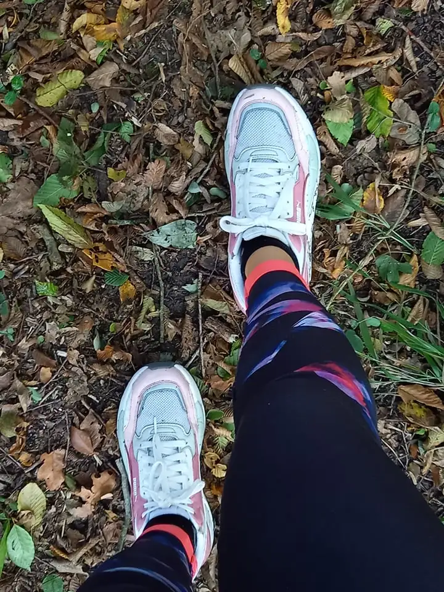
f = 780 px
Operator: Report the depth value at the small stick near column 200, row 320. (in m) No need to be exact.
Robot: approx. 0.94 meters
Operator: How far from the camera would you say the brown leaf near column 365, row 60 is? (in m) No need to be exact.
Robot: approx. 0.90 meters
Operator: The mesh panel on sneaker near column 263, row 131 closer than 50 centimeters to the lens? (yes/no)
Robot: no
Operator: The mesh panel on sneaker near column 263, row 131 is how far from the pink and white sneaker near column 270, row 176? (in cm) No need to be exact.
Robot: approx. 5 centimeters
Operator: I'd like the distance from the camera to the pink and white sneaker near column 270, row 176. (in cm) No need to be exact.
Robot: approx. 93 centimeters
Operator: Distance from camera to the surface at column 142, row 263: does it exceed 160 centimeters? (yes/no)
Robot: no
